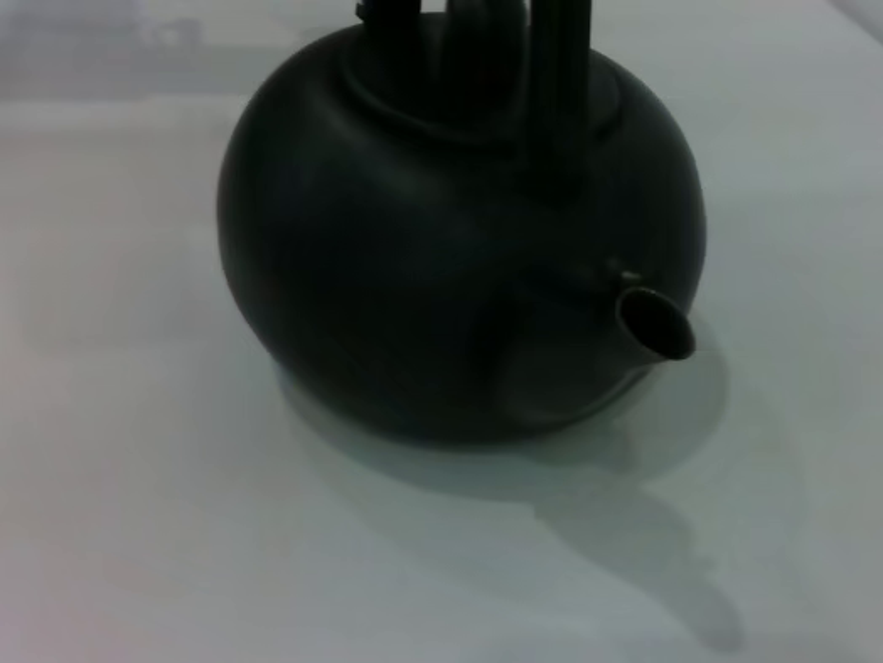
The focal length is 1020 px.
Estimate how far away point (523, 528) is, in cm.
26.4
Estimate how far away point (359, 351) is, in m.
0.24
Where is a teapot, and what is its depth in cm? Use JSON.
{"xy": [462, 201], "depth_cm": 22.7}
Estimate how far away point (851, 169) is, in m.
0.43
